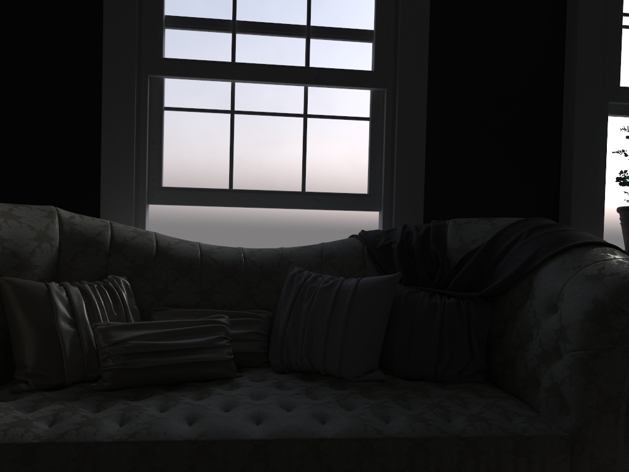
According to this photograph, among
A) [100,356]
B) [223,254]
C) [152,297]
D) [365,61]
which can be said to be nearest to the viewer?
[100,356]

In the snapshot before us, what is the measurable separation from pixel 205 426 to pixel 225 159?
1.86m

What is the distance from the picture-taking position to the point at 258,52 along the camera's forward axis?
10.3 ft

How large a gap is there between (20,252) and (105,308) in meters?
0.41

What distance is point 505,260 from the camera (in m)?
2.29

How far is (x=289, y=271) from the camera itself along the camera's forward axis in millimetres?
2518

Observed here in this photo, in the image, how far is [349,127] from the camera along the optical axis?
10.7 ft

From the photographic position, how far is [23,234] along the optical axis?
2.24 m

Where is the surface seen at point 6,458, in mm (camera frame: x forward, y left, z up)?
(1543, 873, -598)

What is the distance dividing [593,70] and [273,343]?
8.46 feet

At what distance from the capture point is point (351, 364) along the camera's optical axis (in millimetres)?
2174

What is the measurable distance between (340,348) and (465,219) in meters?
0.94

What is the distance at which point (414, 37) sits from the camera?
10.5 feet

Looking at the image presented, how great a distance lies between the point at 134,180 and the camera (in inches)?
120

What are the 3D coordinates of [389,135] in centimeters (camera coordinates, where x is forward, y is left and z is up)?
(322, -44, 66)

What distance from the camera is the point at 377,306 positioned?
2253mm

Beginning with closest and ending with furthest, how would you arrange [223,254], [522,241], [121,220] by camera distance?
[522,241] < [223,254] < [121,220]

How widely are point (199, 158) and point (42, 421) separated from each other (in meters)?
1.83

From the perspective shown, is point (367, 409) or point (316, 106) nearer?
point (367, 409)

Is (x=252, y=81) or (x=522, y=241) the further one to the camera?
(x=252, y=81)

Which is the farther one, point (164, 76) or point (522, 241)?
point (164, 76)

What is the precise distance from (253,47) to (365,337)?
1.86 m

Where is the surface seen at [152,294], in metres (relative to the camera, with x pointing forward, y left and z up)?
(2.47, 0.74, -0.22)
